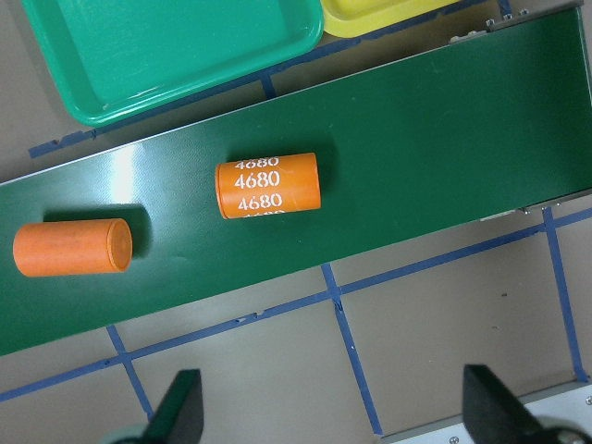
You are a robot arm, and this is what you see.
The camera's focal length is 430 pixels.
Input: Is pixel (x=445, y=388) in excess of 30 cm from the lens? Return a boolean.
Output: True
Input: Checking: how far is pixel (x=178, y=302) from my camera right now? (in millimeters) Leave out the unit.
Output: 389
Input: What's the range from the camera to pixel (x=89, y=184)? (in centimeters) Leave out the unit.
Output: 37.1
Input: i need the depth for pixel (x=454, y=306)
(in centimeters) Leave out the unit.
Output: 46.8
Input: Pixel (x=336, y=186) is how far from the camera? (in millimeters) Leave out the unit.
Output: 370
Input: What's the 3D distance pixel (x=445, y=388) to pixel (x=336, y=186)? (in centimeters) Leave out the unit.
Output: 28.6
